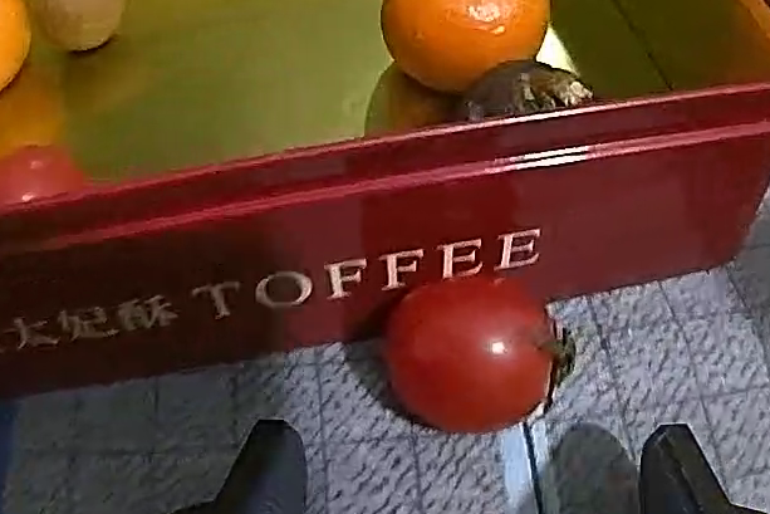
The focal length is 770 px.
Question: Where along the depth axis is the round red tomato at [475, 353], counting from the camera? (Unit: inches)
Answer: 4.9

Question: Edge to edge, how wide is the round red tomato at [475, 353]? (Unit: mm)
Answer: 30

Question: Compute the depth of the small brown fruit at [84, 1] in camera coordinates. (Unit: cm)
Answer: 18.6

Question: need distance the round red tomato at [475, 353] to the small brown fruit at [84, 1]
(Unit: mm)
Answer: 149

